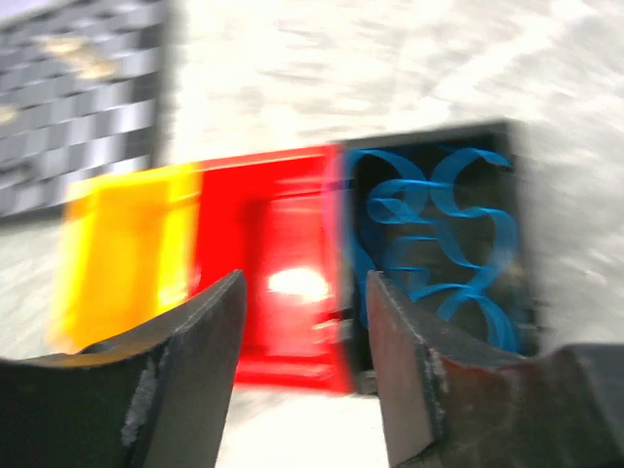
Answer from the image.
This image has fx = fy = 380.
how far ahead of the gripper tips is the yellow plastic bin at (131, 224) along its axis
Round it. 7 inches forward.
how far left-right is the yellow plastic bin relative to the hand
Round it. About 8 inches to the left, I think.
